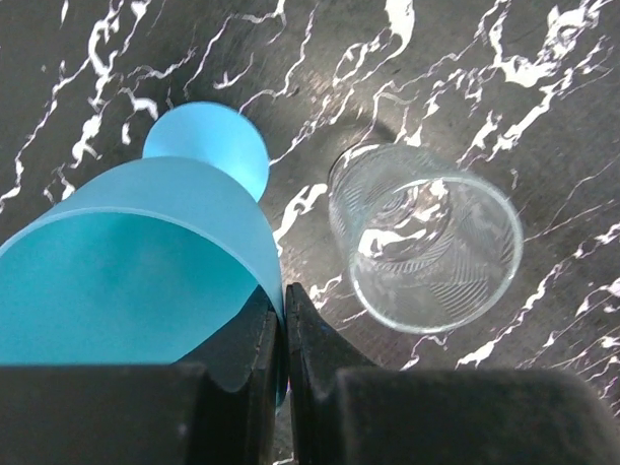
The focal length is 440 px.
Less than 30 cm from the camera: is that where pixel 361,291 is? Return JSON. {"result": true}
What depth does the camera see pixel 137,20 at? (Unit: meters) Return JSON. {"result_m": 0.232}
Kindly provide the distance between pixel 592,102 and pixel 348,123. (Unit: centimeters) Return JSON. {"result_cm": 14.8}
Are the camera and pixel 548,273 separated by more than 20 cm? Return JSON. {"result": true}
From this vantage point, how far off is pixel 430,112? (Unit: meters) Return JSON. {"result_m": 0.264}
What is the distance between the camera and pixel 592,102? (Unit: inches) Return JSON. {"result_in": 10.7}
